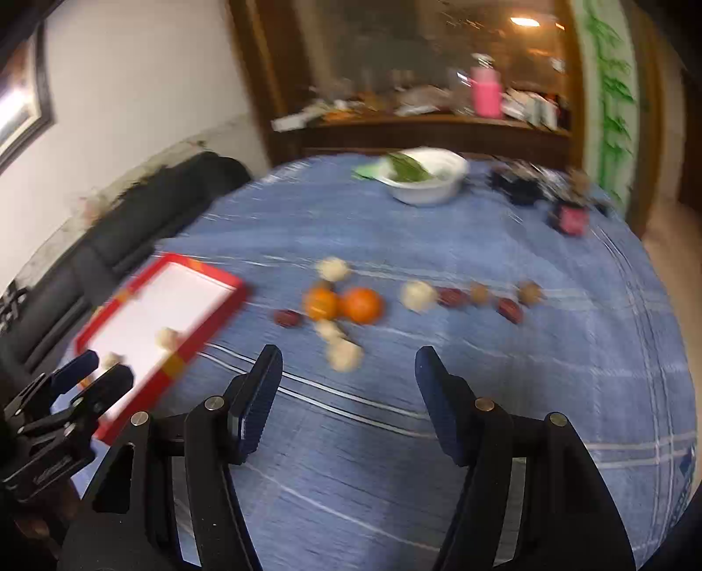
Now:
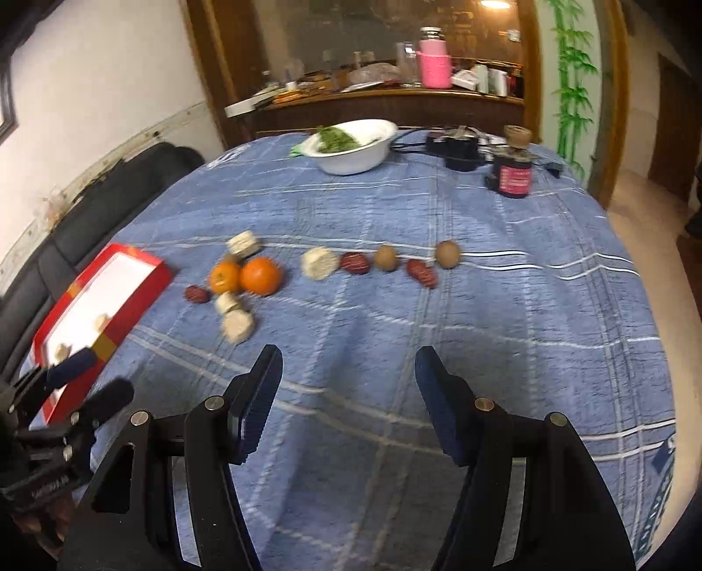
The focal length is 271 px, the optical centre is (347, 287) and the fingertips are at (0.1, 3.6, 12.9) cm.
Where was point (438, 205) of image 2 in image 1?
[512, 244]
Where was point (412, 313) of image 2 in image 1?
[503, 346]
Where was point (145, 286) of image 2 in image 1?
[218, 303]
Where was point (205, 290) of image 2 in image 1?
[299, 316]
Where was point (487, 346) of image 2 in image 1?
[561, 373]
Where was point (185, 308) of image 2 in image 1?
[272, 331]
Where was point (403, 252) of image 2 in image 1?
[491, 290]
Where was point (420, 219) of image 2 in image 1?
[498, 257]
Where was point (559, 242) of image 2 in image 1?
[613, 283]
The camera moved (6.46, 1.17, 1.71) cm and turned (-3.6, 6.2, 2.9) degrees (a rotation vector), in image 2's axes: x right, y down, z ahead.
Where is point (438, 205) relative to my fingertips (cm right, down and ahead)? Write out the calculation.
Match in image 1: (512, 244)
Lens distortion: too large to triangulate
Depth ≈ 25.3 cm
Right of the camera ≈ 9.2 cm
Down from the camera ≈ -8.2 cm
From the fingertips = (right, down, depth) − fingertips = (9.2, -8.2, 25.3) − (0.1, 3.6, 12.9) = (9.1, -11.8, 12.4) cm
Is that point where the fingertips would close? no
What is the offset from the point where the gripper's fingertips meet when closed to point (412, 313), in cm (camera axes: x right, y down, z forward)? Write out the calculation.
Match in image 1: (503, 346)
Lens distortion: too large to triangulate
Depth ≈ 19.5 cm
Right of the camera = (x − centre x) × depth ÷ focal length = (412 − 347) × 19.5 ÷ 271 = 4.7 cm
Down from the camera = (y − centre y) × depth ÷ focal length = (313 − 287) × 19.5 ÷ 271 = 1.9 cm
From the fingertips = (right, down, depth) − fingertips = (4.7, 1.9, 19.5) − (0.1, 3.6, 12.9) = (4.6, -1.7, 6.6) cm
Is that point where the fingertips would close? no
